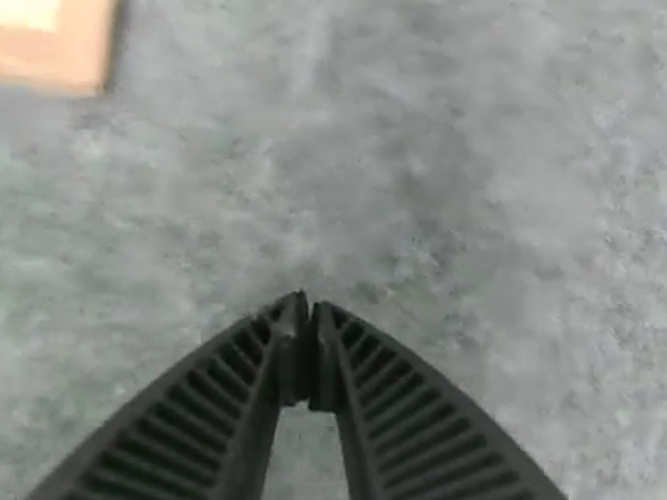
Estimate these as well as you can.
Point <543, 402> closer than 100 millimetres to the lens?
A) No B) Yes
A
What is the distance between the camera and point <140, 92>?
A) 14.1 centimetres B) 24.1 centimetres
A
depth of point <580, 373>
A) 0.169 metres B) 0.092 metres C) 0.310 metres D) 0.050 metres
A
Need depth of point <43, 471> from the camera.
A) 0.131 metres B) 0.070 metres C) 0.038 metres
A
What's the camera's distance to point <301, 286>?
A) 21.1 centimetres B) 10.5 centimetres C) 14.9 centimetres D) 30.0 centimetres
C
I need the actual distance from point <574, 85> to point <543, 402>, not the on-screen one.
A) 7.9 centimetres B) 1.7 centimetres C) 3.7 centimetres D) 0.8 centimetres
A
